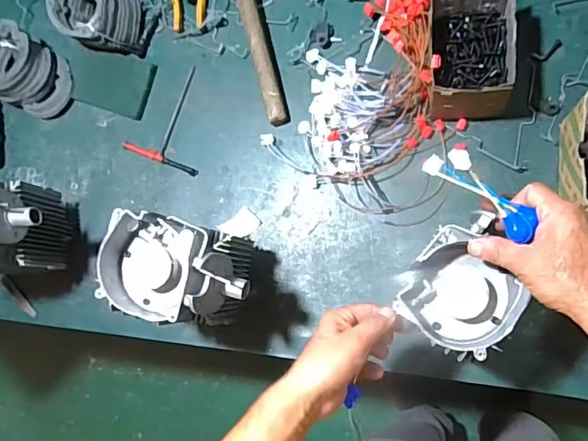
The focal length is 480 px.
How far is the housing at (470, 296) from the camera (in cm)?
48.2
